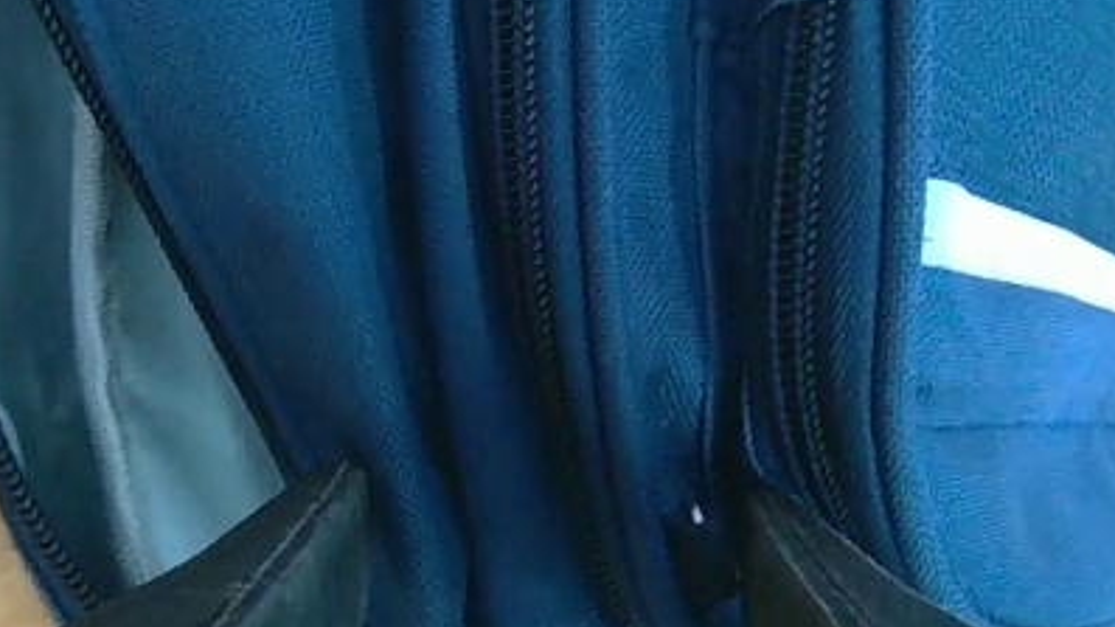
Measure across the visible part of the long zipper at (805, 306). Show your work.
Physical span ≈ 5.2 cm
Endpoints: (802, 4), (808, 493)
Span in the image = sqrt((808 - 802)^2 + (493 - 4)^2) = 489 px
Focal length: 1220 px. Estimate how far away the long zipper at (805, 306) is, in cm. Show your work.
Depth = focal length * physical span / span in the image = 1220 * 5.2 / 489 = 13.0 cm
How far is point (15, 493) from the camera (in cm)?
15.2
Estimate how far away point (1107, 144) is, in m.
0.182
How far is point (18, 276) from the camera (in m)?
0.149
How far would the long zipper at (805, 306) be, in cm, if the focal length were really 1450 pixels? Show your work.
Depth = focal length * physical span / span in the image = 1450 * 5.2 / 489 = 15.4 cm
